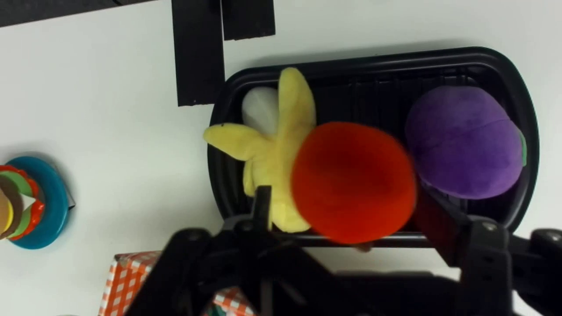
Q1. Hey, which is nearer the camera, the black tray at (364,64) or the purple plum toy at (465,141)?
A1. The purple plum toy

Q2. From where this photo was taken, how far away is pixel (529,287)? In centimetres, please.
A2. 11.4 cm

Q3. depth of the teal plate at (53,206)
In centimetres, please.
A3. 33.5 cm

Q4. Distance of pixel (531,213) relative to the teal plate at (53,206)? In centimetres, please.
A4. 44.7 cm

Q5. how about pixel (162,278), is it farther than 4 cm from the camera
A5. Yes

Q6. Determine the distance from the purple plum toy at (465,141) to the black tray at (364,64). In centimetres, please.
A6. 10.3 cm

Q7. How far is pixel (162,278) to pixel (529,287)? In centimetres, please.
A7. 12.4 cm

Q8. Tell me the distance from the viewpoint to pixel (78,282). In centimetres, please.
A8. 34.4 cm

